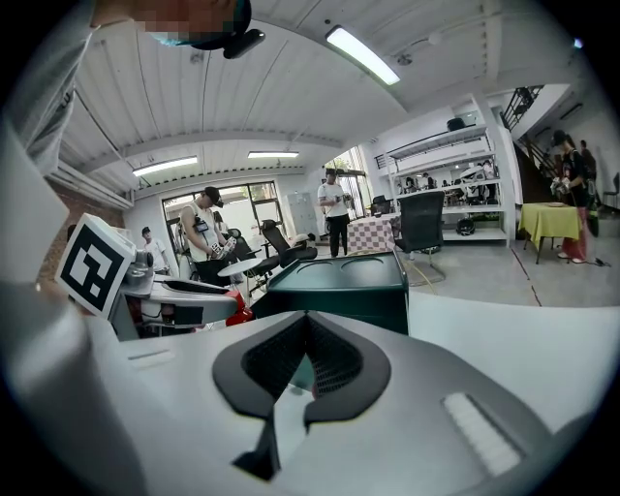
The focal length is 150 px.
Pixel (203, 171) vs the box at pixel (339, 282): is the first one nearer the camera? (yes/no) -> no
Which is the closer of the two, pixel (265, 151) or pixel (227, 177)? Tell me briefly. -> Pixel (265, 151) is closer.
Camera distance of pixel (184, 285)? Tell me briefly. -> Estimated at 0.16m.
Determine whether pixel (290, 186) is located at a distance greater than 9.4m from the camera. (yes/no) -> no
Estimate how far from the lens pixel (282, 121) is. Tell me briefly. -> 2.25m.
